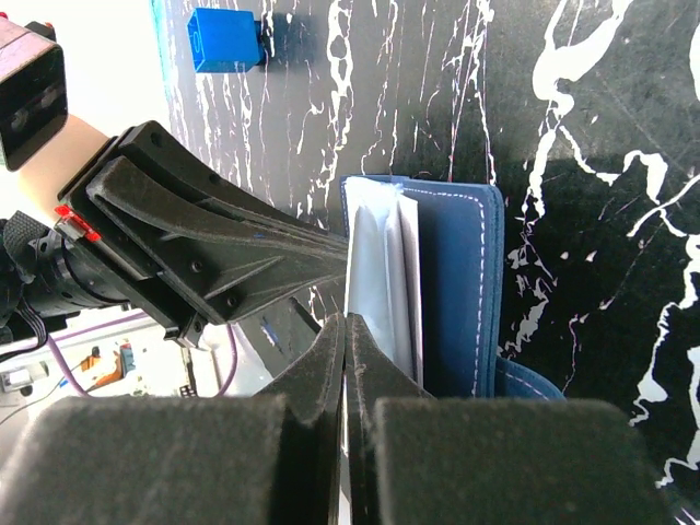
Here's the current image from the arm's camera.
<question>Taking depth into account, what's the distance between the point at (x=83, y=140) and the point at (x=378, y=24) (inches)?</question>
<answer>5.6</answer>
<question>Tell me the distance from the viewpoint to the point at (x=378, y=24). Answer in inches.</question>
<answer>7.2</answer>
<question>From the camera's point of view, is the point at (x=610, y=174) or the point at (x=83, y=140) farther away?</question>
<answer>point at (x=83, y=140)</answer>
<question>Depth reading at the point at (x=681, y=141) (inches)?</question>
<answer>3.9</answer>
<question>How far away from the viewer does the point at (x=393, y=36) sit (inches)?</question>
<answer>7.0</answer>
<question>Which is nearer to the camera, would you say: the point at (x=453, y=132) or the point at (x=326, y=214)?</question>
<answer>point at (x=453, y=132)</answer>
